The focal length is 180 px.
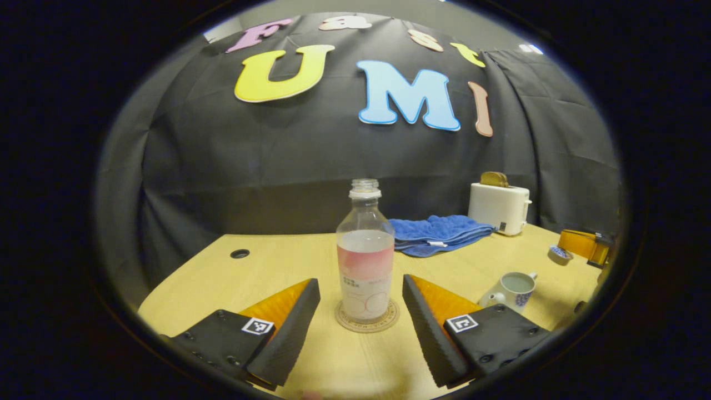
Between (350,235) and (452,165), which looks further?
(452,165)

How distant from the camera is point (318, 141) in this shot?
0.46m

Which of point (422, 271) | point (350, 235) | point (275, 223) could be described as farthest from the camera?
point (275, 223)

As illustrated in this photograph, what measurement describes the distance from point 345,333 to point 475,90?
101.9 centimetres

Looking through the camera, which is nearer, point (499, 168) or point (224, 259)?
point (224, 259)

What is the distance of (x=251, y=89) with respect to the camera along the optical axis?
0.39 m

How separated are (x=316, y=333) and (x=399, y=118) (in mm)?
613

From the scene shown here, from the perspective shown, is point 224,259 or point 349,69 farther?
point 349,69

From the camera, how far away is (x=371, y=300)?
0.17 meters

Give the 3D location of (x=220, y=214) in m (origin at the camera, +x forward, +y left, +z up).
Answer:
(0.470, 0.449, -0.041)

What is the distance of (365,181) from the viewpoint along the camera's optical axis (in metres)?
0.18

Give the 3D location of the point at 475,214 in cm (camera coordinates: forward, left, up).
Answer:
(55.5, -45.3, -4.8)

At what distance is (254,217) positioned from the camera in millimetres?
496

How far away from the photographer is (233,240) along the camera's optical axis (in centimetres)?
47.2

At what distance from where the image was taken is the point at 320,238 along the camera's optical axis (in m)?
0.52

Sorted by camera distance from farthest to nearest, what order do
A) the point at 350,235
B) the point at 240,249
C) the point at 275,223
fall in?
the point at 275,223
the point at 240,249
the point at 350,235

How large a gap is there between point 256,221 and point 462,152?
75.8 cm

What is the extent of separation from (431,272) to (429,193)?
1.048ft

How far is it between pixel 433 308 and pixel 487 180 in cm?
63.9

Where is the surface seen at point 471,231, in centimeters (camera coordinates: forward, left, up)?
(43.6, -34.2, -9.6)

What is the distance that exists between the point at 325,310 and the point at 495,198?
1.996 ft

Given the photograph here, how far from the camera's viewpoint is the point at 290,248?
0.45 meters

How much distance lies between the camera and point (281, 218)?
1.673ft
